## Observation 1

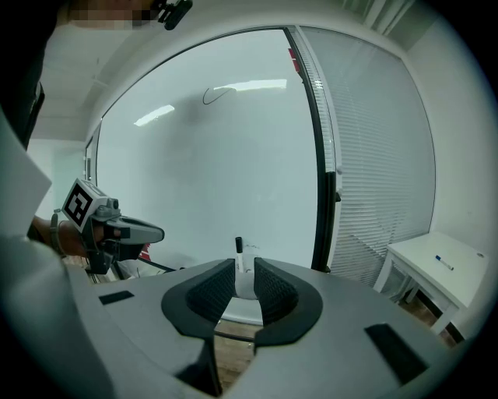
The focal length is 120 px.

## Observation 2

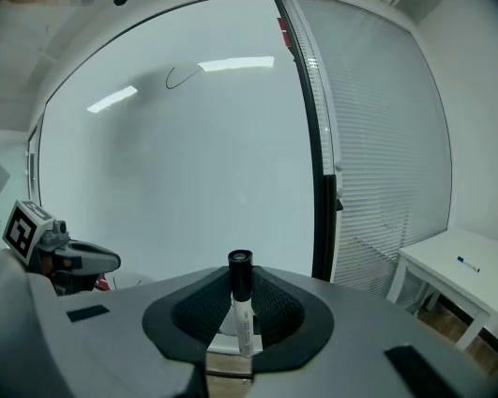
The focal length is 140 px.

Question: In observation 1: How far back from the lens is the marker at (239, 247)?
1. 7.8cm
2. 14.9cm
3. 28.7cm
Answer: 3

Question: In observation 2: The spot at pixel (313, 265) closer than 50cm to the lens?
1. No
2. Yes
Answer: 2

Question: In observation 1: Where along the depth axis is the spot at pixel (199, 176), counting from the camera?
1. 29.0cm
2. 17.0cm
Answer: 1

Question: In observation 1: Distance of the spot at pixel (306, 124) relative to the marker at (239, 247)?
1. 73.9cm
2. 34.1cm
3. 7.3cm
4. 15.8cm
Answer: 2

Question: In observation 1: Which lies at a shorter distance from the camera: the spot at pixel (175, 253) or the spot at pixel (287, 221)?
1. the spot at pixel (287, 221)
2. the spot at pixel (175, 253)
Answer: 1

